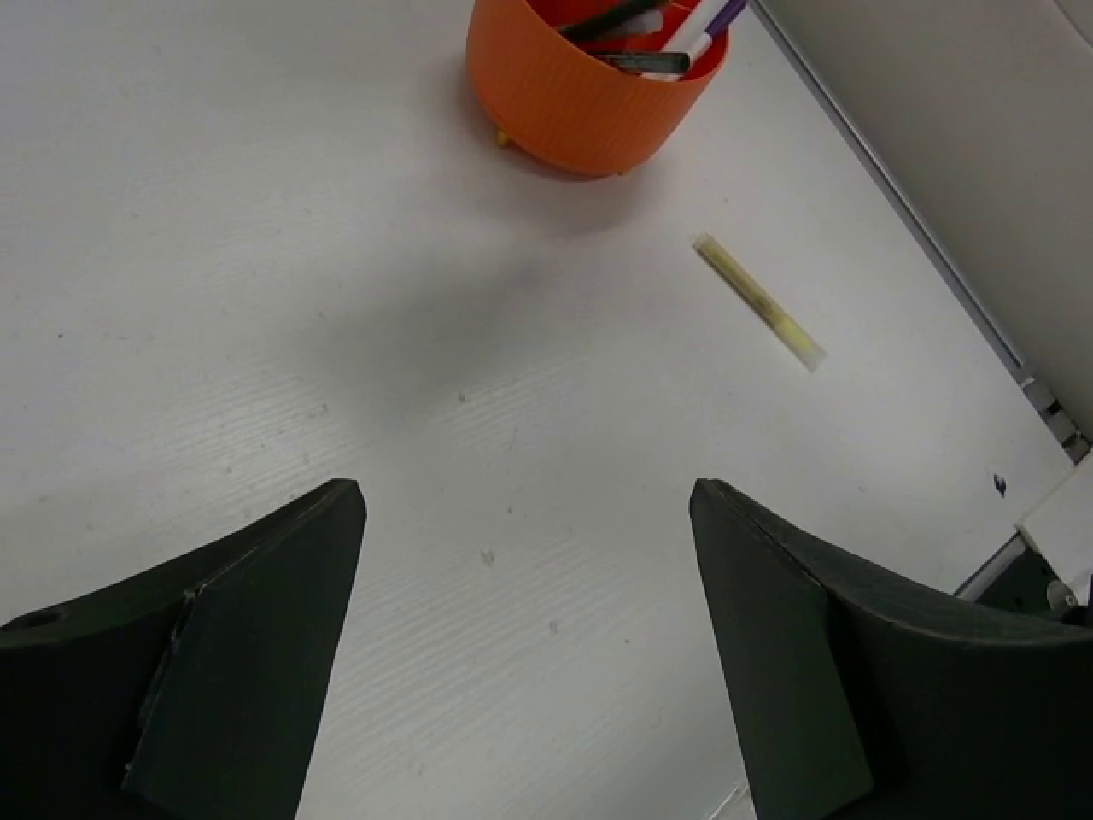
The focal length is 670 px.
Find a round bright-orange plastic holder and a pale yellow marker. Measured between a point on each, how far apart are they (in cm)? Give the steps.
Round bright-orange plastic holder: at (583, 115), depth ≈ 38.0 cm
Pale yellow marker: at (810, 354), depth ≈ 46.1 cm
Difference in the image plane ≈ 20.6 cm
Depth difference = 46.1 − 38.0 = 8.1 cm
Total distance = √(difference in the image plane² + depth difference²) = √(20.6² + 8.1²) = 22.1 cm
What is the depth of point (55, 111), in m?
0.330
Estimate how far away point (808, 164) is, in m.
0.551
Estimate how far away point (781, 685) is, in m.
0.093
